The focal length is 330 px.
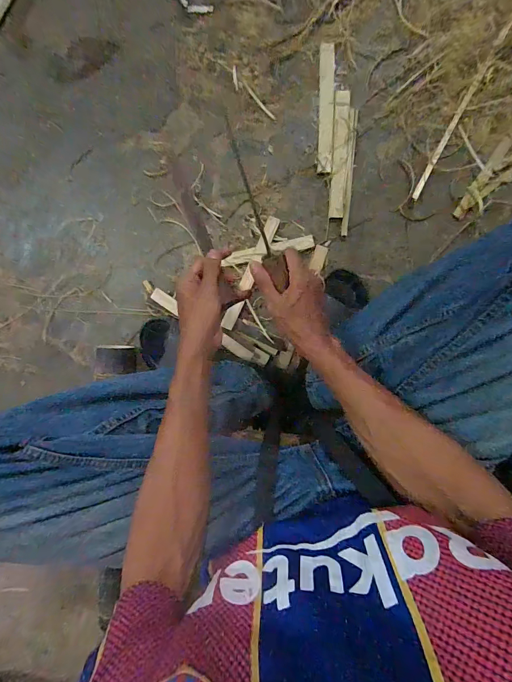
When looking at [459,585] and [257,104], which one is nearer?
[459,585]

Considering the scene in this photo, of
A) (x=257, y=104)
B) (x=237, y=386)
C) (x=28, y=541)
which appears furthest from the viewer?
(x=257, y=104)

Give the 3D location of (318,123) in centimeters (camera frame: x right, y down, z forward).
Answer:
(11.2, -39.1, 60.0)

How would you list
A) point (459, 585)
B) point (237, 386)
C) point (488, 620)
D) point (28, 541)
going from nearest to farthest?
point (488, 620)
point (459, 585)
point (28, 541)
point (237, 386)

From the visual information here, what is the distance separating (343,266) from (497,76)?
15.40 inches

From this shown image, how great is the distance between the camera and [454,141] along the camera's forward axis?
0.58 metres

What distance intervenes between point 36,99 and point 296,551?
0.86 m

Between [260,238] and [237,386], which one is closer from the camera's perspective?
[237,386]

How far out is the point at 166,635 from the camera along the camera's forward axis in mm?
246

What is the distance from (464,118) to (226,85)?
1.395 feet

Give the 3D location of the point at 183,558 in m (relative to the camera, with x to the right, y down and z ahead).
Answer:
(-0.070, 0.209, 0.321)

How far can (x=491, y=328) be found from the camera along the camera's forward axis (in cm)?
33.5

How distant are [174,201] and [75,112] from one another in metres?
0.25

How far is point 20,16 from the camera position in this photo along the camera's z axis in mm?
622

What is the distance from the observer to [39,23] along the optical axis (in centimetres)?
61.9

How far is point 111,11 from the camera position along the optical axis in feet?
1.99

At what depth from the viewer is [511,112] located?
56.1 centimetres

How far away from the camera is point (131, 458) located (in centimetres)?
38.3

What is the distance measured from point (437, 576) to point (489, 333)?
23.0 centimetres

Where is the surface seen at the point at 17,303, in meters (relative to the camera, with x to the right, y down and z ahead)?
(-0.476, -0.075, 0.666)

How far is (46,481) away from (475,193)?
0.75 m

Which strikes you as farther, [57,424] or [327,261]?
[327,261]

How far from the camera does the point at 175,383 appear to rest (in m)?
0.39
